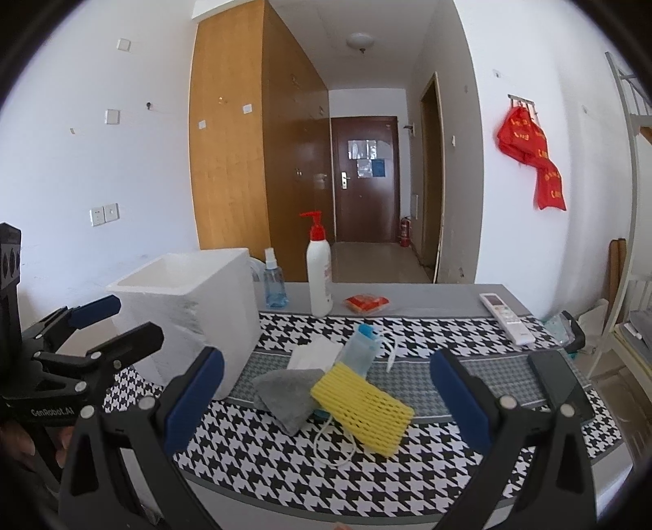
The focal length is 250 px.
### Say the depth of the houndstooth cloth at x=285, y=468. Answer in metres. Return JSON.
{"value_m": 0.197}

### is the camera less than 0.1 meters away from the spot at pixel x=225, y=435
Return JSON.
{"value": false}

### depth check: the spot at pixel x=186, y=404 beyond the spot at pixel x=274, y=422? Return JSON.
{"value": false}

